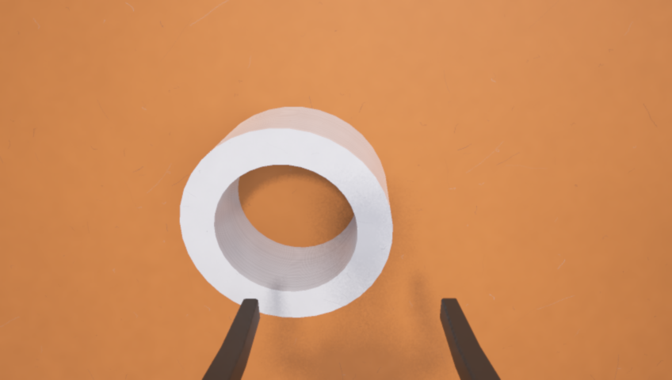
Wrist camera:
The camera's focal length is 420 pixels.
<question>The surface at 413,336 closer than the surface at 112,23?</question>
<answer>no</answer>
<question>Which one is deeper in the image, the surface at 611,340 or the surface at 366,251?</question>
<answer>the surface at 611,340</answer>
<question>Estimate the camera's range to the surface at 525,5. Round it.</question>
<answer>around 0.22 m</answer>
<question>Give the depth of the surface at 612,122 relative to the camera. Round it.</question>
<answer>around 0.24 m</answer>
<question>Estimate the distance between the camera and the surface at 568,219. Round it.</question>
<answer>around 0.26 m</answer>
